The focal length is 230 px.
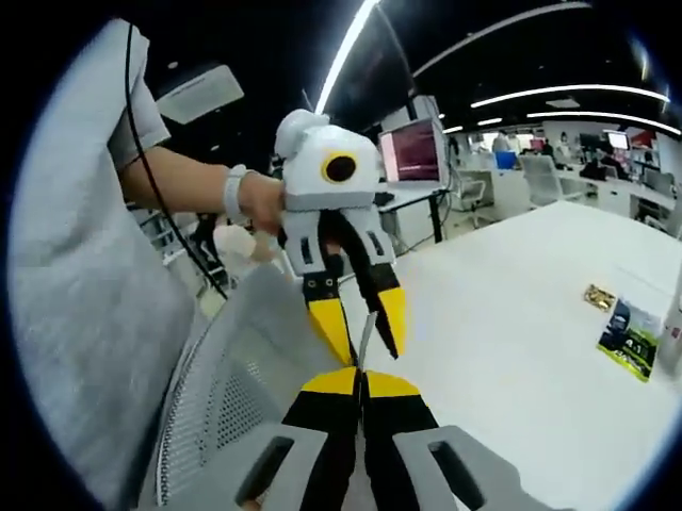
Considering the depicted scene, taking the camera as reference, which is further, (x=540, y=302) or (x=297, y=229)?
(x=540, y=302)

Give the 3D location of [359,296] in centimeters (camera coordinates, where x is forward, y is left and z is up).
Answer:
(44.6, -0.9, -5.9)

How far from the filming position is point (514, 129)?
11.393 ft

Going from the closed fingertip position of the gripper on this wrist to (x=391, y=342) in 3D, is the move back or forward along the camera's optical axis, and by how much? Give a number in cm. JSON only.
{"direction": "forward", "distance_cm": 2.0}

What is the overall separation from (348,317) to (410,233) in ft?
6.055

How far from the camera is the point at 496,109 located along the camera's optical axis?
137.46 inches

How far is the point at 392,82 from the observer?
477 millimetres

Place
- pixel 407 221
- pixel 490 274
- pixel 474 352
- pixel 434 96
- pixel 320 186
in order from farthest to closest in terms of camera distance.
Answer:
pixel 434 96
pixel 407 221
pixel 490 274
pixel 474 352
pixel 320 186

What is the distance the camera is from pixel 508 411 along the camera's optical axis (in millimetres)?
152

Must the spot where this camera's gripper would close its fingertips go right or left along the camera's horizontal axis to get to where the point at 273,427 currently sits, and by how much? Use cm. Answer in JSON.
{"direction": "left", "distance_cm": 3.7}

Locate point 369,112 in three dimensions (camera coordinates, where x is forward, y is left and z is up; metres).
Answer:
(0.759, -0.058, 0.630)

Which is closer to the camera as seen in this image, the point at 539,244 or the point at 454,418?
the point at 454,418

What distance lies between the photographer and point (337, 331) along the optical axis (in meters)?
0.135

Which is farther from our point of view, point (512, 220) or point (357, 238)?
point (512, 220)

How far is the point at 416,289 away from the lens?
0.417 meters

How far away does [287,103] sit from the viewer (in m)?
2.887

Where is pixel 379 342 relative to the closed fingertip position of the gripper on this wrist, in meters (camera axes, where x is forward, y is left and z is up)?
(0.184, -0.025, -0.053)

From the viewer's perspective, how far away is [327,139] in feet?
0.456

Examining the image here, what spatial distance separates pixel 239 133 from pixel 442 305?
4697mm

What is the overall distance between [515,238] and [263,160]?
16.727 ft

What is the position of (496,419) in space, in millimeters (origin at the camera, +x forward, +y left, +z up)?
(151, -139, -151)

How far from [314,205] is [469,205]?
2921mm

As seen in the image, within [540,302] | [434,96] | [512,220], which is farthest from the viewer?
[434,96]

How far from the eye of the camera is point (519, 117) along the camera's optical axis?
313.1cm

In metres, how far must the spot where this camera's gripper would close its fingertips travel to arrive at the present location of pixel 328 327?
0.034

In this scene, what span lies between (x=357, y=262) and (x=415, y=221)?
2019mm

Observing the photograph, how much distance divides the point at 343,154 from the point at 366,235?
6.8cm
